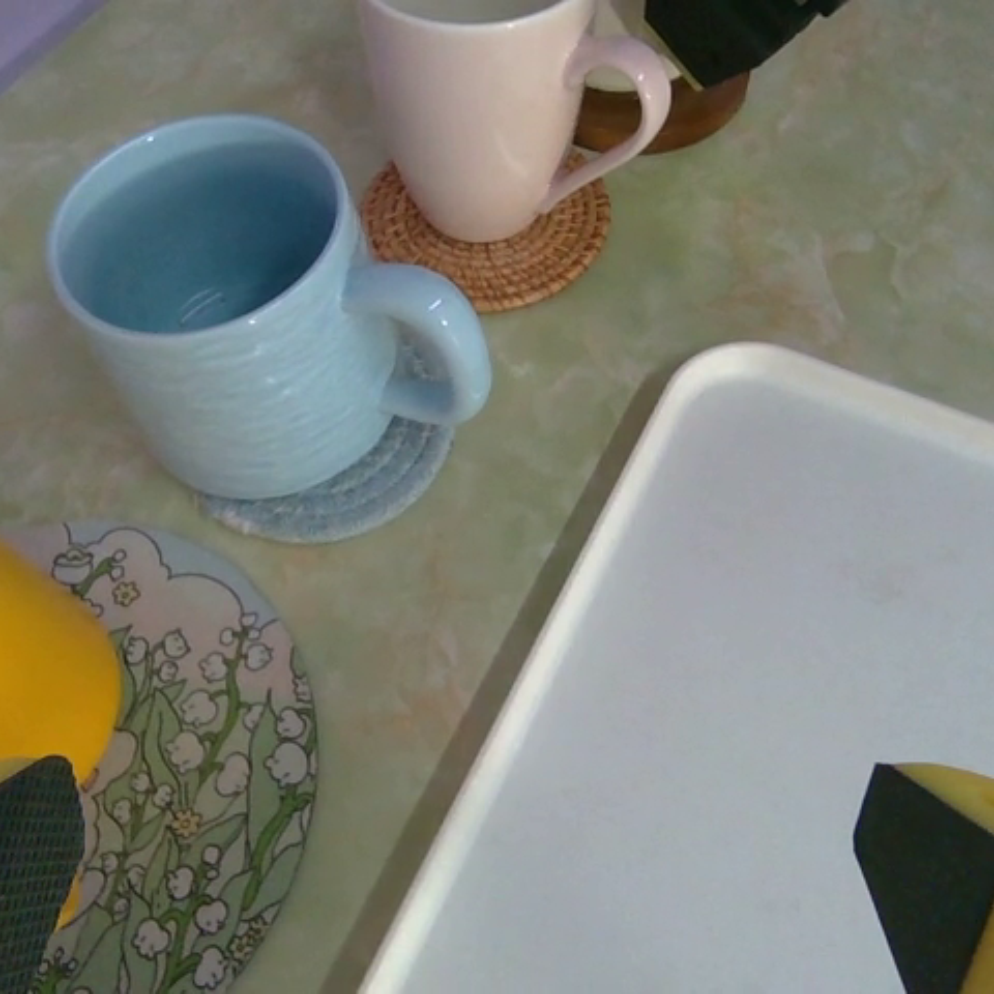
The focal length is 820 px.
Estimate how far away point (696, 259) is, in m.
0.34
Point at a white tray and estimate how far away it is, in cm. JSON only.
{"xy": [829, 686], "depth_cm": 25.2}
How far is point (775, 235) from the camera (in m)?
0.34
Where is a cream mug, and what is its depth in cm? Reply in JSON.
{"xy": [477, 106], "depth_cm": 26.7}
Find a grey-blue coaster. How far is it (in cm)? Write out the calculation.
Location: (355, 487)
Endpoints: (239, 530), (449, 448)
Apparent span = sqrt((449 - 239)^2 + (530 - 448)^2) = 225 px
Physical span: about 8.1 cm
Distance from the camera = focal length * physical span / apparent span = 820 * 8.1 / 225 = 29.5 cm
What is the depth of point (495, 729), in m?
0.24
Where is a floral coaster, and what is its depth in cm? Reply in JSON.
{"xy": [189, 769], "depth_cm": 25.3}
